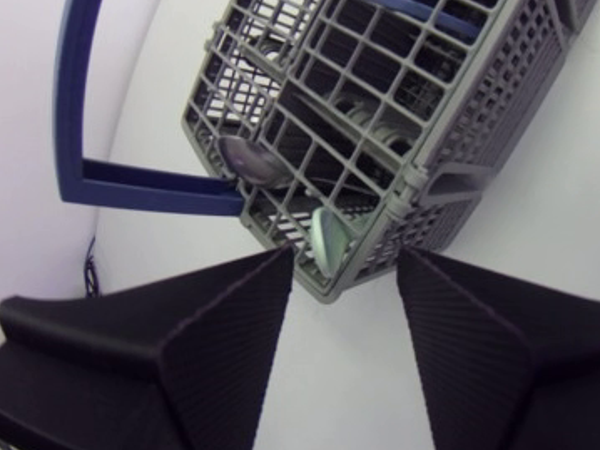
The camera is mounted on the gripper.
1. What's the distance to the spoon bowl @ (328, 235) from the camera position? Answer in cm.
About 14cm.
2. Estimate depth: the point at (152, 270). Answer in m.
About 0.54m.
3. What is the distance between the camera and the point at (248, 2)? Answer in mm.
About 179mm.
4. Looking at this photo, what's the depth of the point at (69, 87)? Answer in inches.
About 4in.
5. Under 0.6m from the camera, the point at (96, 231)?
No.
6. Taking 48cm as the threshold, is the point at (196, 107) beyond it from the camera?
No.
